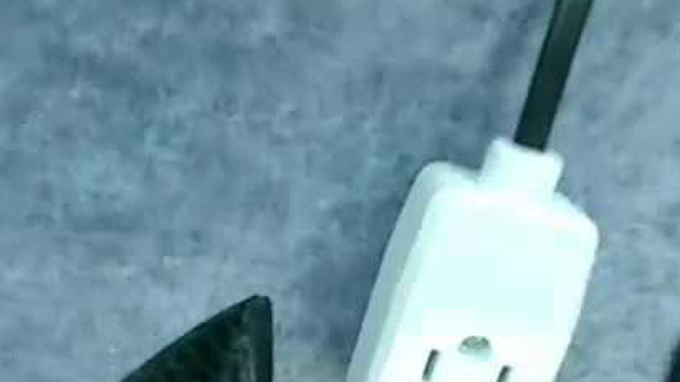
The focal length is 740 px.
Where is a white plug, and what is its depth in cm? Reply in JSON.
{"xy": [472, 316], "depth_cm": 12.0}
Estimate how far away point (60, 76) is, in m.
0.12
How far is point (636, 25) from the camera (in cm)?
12.1
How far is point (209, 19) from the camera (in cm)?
12.0
